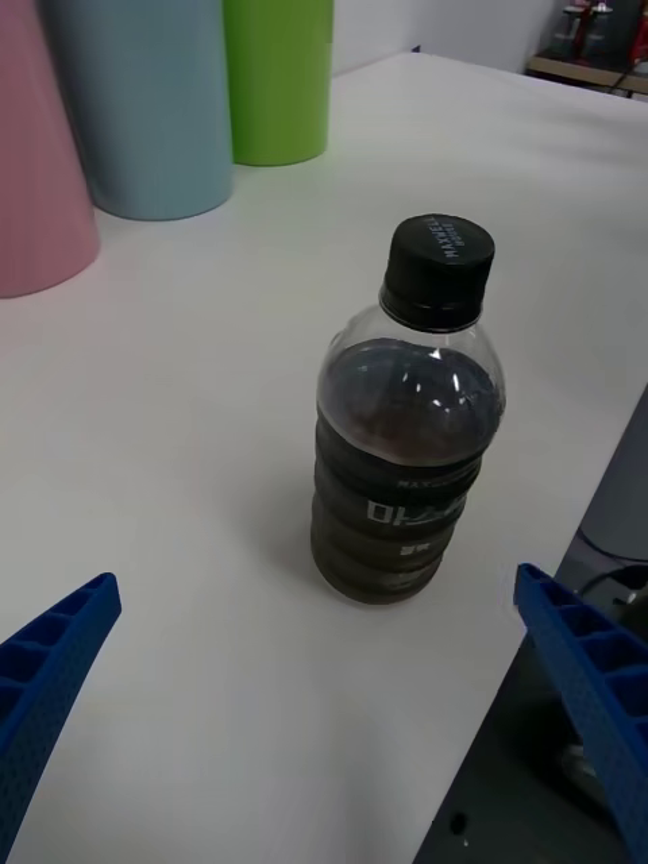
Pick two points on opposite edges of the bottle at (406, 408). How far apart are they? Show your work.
Real size ~ 6.6 cm
Edges: (320, 371), (490, 444)
Size in pixels = sqrt((490 - 320)**2 + (444 - 371)**2) = 185 px
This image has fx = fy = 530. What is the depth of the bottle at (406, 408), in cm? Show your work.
Depth = focal length * real size / size in pixels = 530 * 6.6 / 185 = 18.9 cm
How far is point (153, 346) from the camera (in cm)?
39.7
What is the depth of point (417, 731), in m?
0.233
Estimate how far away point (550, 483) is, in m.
0.323
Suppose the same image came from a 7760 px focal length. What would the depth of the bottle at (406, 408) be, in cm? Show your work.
Depth = focal length * real size / size in pixels = 7760 * 6.6 / 185 = 276.8 cm
